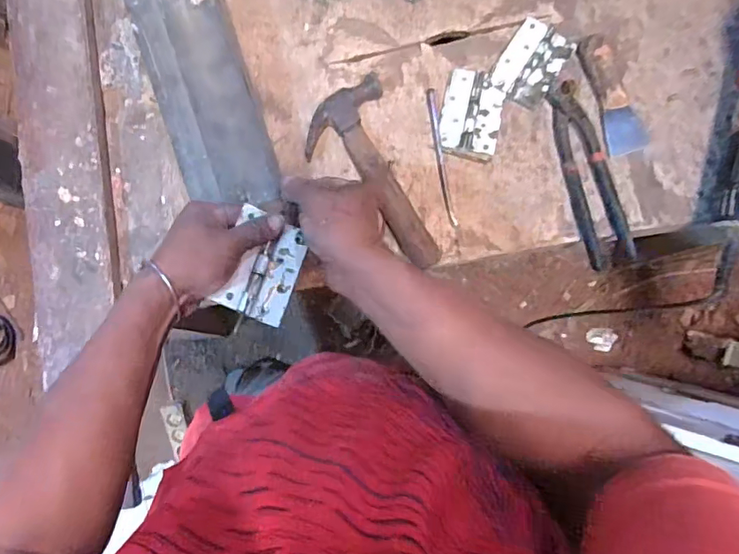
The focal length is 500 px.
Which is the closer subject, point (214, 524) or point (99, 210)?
point (214, 524)

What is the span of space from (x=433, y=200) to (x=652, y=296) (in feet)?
2.622

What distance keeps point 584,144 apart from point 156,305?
523 millimetres

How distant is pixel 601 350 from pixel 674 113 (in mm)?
687

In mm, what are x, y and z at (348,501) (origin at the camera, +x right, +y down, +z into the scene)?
(-12, 116, 255)

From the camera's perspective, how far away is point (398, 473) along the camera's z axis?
0.288 metres

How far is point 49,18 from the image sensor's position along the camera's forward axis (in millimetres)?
617

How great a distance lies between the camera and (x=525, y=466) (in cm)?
35.1

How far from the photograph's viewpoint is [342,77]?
65.2 centimetres

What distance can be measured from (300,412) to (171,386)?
3.228 feet

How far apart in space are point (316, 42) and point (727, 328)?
1075 mm

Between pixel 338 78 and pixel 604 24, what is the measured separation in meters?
0.322

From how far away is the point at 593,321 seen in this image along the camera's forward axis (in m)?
1.237

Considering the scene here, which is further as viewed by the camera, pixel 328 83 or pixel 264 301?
pixel 328 83

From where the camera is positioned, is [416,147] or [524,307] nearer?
[416,147]

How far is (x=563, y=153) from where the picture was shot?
0.643 m

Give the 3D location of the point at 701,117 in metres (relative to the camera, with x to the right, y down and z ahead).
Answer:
(0.380, -0.183, 0.664)

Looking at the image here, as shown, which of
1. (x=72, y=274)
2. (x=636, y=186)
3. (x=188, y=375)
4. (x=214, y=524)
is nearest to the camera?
(x=214, y=524)

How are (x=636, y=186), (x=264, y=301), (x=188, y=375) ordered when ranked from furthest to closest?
(x=188, y=375), (x=636, y=186), (x=264, y=301)

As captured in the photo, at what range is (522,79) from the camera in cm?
65.4

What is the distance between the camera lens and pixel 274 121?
0.643 m

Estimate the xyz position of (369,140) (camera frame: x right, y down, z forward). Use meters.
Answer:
(-0.005, -0.161, 0.619)

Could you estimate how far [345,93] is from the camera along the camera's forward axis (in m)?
0.632
